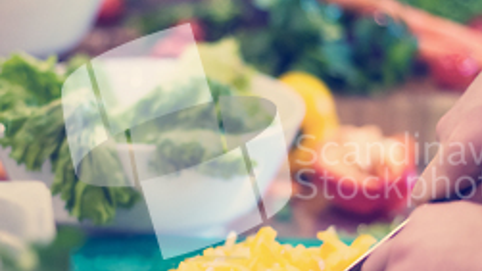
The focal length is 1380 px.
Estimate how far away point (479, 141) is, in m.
0.799
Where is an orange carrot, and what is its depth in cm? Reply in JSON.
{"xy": [413, 18], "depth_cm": 133.5}
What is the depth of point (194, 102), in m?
0.935
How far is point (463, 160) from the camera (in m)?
0.800
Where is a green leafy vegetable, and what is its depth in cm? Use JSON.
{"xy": [325, 41], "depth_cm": 124.4}
